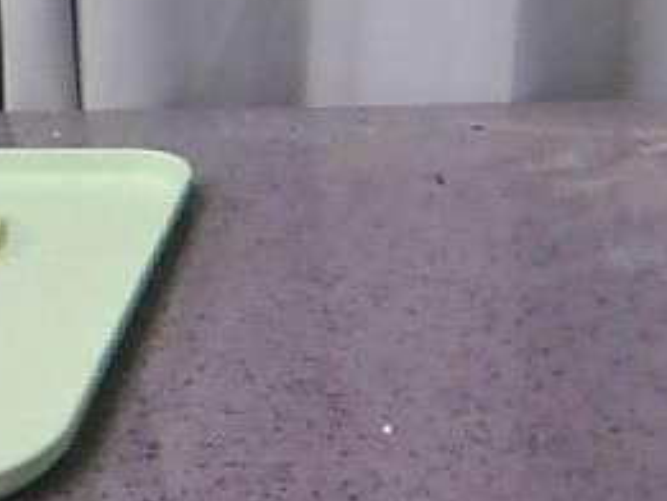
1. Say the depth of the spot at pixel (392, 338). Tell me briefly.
Approximately 41.8 centimetres.
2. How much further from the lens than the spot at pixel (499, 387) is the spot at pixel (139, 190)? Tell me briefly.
by 15.9 centimetres
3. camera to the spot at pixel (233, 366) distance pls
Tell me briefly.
It's about 40.5 centimetres away.
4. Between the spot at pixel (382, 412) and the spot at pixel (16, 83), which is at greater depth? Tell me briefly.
The spot at pixel (16, 83) is farther.
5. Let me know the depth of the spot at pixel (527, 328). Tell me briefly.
Approximately 42.3 centimetres.
